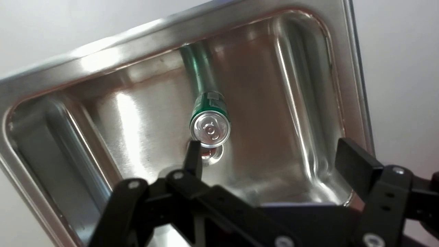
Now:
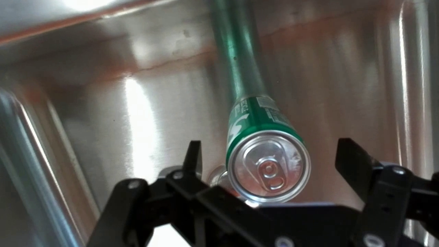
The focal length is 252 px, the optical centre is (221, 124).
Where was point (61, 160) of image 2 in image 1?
[93, 143]
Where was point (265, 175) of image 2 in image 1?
[208, 133]
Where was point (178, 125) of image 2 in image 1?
[163, 113]
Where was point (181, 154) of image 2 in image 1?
[167, 131]
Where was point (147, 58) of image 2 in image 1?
[138, 75]
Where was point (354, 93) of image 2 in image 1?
[264, 84]
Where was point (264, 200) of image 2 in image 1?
[209, 145]
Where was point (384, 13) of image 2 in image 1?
[272, 39]
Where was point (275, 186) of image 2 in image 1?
[214, 137]
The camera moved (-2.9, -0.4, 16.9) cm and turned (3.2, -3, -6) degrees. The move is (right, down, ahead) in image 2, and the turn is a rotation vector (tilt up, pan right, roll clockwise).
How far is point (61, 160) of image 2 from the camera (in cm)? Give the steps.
Same point in image 1: (93, 143)
Lens distortion: small
Without the rotation = (93, 143) rotated by (-3.2, 3, 6) degrees = (107, 144)
Disparity in x = 107 - 61 = 46 px
Pixels from centre = 107 - 221 = -114 px
Depth = (focal length × move right - pixels from centre × move ahead) / disparity = (252 × (-2.9) - (-114) × 16.9) / 46 = (-730.8 - (-1926.6)) / 46 = 1195.8 / 46 = 26.0 cm
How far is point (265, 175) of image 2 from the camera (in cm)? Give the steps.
Same point in image 1: (208, 133)
Lens distortion: small
Without the rotation = (208, 133) rotated by (-3.2, 3, 6) degrees = (220, 146)
Disparity in x = 220 - 265 = -45 px
Pixels from centre = 220 - 221 = -1 px
Depth = (focal length × move right - pixels from centre × move ahead) / disparity = (252 × (-2.9) - (-1) × 16.9) / (-45) = (-730.8 - (-16.9)) / (-45) = -713.9 / (-45) = 15.9 cm
